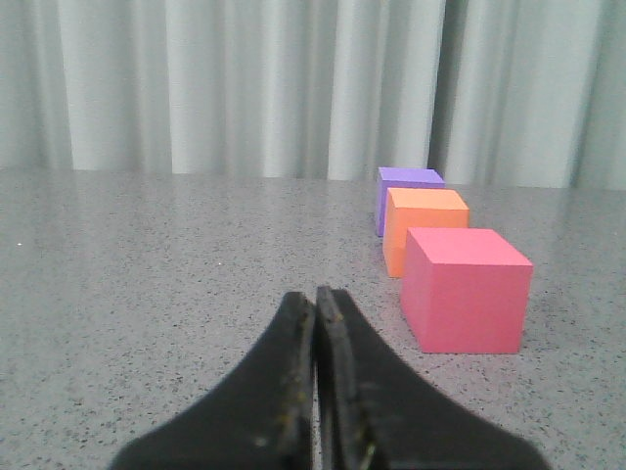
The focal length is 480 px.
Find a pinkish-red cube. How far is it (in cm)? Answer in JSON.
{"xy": [466, 281], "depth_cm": 28.2}
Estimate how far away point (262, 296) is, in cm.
35.8
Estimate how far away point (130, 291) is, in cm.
35.9
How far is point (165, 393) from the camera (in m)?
0.253
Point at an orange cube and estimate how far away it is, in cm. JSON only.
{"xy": [412, 208], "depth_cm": 37.8}
